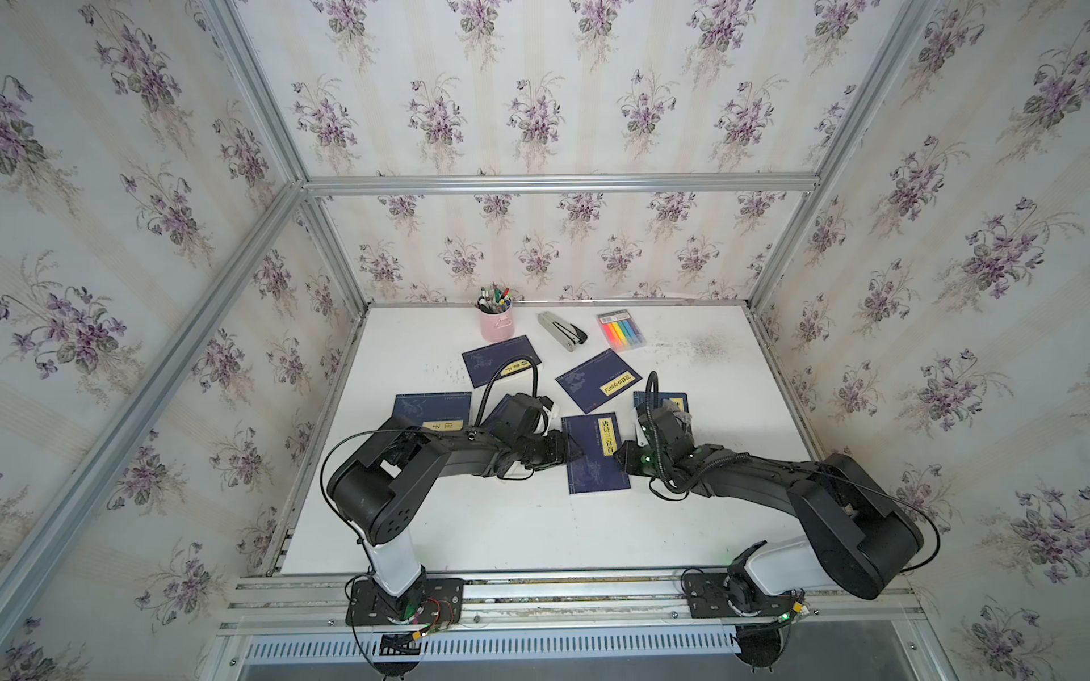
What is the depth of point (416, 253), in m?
1.143
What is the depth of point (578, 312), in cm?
122.5
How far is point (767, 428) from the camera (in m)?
0.987
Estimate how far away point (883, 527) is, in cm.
45.2
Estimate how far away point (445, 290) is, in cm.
124.2
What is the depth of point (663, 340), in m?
1.160
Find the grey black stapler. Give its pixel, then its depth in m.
(565, 333), 1.135 m
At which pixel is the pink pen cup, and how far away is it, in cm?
(495, 327), 108.0 cm
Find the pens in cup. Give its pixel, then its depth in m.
(492, 301), 1.094 m
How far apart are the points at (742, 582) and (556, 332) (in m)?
0.702
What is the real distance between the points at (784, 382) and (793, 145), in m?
0.587
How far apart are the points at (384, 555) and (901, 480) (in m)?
0.921
